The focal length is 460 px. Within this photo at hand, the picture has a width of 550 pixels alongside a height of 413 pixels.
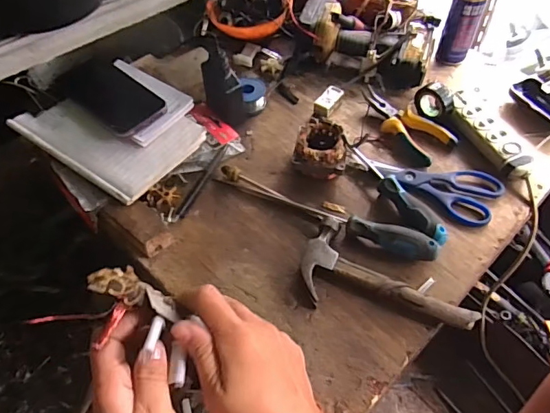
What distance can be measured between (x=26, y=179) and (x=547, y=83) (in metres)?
0.92

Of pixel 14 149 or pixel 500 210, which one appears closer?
pixel 500 210

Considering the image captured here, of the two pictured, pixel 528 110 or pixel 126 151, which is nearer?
pixel 126 151

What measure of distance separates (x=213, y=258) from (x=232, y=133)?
0.659 ft

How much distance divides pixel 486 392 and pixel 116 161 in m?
0.69

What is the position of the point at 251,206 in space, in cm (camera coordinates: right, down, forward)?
(-3.0, 0.1, 61.9)

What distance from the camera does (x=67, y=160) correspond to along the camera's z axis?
23.43 inches

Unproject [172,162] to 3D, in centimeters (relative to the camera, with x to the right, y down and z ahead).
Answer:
(-13.5, -5.7, 61.6)

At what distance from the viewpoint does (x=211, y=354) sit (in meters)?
0.31

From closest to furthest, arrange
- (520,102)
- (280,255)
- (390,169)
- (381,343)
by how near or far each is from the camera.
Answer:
(381,343), (280,255), (390,169), (520,102)

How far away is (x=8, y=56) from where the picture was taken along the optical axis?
691 mm

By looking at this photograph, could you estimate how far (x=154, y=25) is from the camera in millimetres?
935

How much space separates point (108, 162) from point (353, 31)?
0.45m

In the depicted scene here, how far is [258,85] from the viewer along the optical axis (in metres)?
0.71

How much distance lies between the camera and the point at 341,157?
614 millimetres

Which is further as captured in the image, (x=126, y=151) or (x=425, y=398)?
(x=425, y=398)

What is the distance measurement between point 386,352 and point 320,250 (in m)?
0.14

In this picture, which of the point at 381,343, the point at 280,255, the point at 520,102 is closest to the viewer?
the point at 381,343

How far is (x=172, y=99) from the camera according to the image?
63.8 cm

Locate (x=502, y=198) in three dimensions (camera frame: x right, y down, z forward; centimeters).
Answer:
(30.5, -1.0, 61.4)

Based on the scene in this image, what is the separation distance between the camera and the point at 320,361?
1.651ft

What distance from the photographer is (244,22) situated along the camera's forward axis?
2.558ft

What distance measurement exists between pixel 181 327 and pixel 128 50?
757 millimetres
